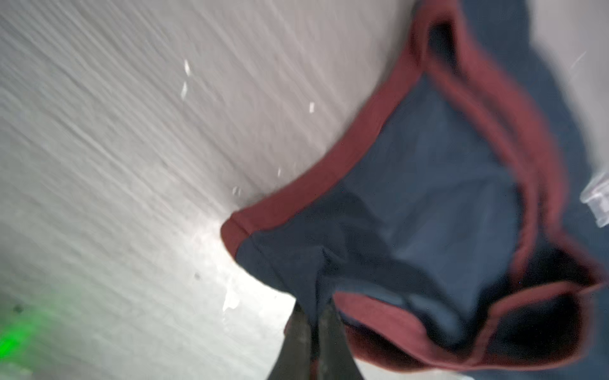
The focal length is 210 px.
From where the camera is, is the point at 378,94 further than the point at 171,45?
Yes

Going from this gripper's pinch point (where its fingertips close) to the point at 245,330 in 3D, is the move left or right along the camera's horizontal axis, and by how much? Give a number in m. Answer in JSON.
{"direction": "left", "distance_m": 0.044}

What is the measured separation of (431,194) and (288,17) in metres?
0.141

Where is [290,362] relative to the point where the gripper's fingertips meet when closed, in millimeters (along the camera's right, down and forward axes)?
(-5, -5, -36)

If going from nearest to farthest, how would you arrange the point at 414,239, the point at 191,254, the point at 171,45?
the point at 171,45 → the point at 191,254 → the point at 414,239

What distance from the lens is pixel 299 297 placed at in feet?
0.272

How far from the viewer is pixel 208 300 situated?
0.136 metres

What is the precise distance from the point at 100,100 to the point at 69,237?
0.070 m

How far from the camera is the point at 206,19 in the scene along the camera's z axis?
0.360ft

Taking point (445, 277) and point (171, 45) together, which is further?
point (445, 277)

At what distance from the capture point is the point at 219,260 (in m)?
0.133

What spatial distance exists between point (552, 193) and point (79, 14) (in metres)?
0.316

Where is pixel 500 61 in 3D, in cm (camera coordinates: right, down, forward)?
(13.1, -7.8, 14.6)

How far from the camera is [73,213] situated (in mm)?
111

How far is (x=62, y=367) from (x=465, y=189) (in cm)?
27.6

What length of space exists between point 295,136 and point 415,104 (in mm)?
81

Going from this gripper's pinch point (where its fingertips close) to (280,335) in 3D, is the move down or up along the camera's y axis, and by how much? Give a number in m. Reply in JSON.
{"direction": "down", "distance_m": 0.052}

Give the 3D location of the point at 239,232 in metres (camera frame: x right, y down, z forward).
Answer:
(-0.043, 0.029, 0.130)

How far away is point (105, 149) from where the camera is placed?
10.9 cm

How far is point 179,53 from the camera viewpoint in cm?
11.0

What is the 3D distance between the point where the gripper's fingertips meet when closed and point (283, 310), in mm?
68

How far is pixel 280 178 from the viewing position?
133 mm

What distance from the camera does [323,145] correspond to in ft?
0.444

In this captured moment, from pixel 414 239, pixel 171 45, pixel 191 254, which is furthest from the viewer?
pixel 414 239

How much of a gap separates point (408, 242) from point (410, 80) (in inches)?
4.12

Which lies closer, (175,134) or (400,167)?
(175,134)

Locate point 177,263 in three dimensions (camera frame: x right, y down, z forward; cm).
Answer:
(-8.0, 4.6, 12.8)
